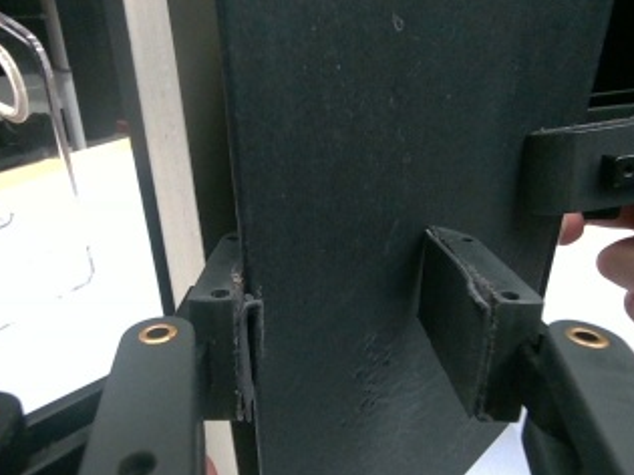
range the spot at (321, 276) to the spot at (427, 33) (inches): 2.0
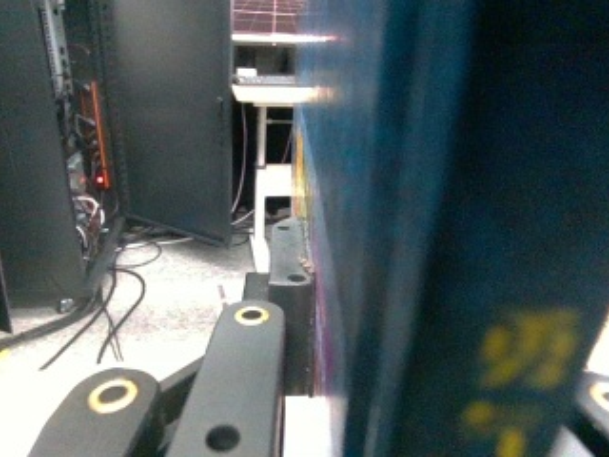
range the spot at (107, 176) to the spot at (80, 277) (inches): 22.0
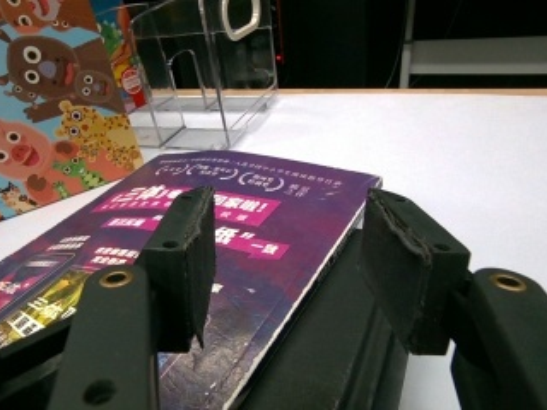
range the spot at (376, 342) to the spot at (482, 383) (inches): 2.8
